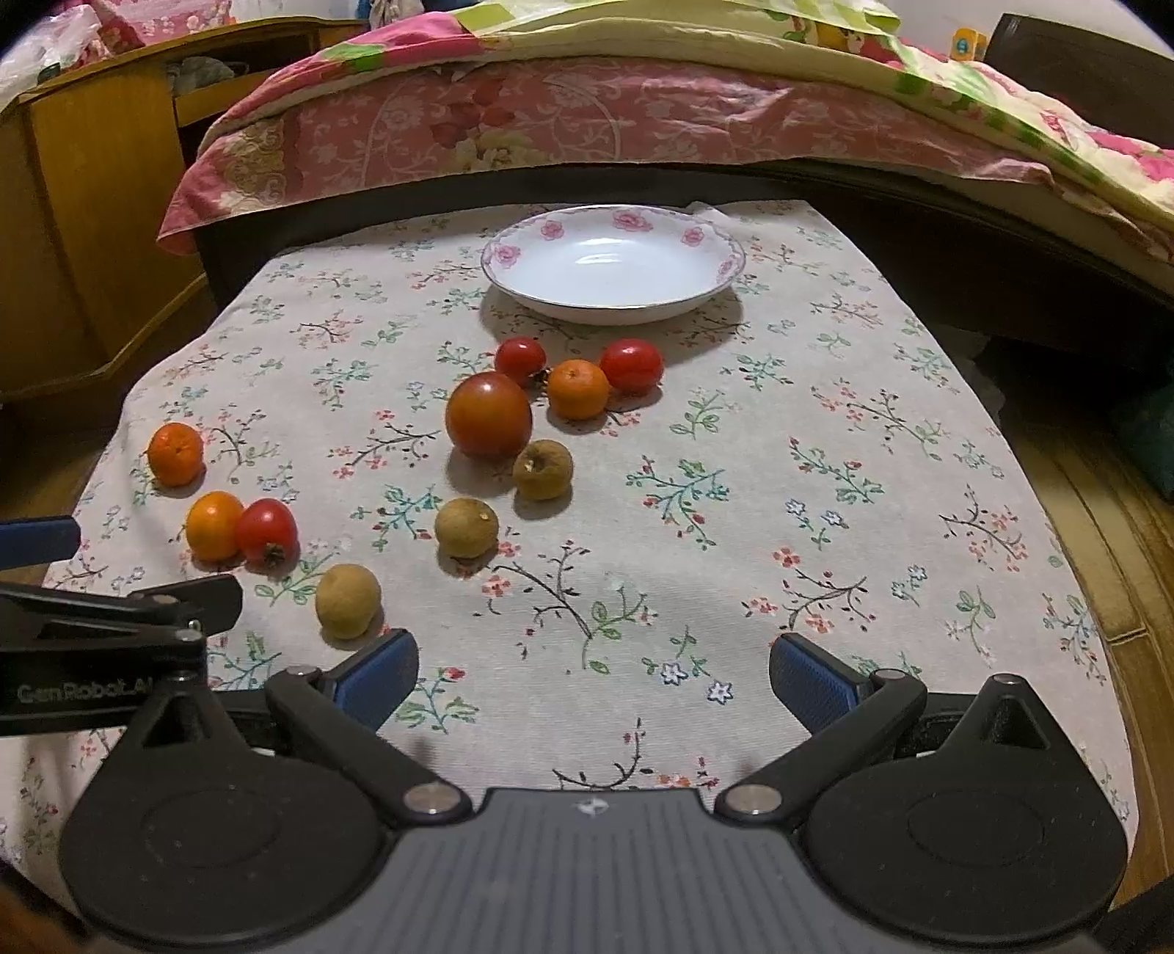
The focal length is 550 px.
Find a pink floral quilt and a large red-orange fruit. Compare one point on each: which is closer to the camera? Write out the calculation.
Pink floral quilt: pixel (588, 111), depth ≈ 40.6 cm
Large red-orange fruit: pixel (489, 415), depth ≈ 23.4 cm
Comparison: 23.4 < 40.6
Answer: large red-orange fruit
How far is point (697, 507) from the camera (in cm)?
24.0
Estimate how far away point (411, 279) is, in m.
0.393
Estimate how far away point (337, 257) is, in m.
0.436
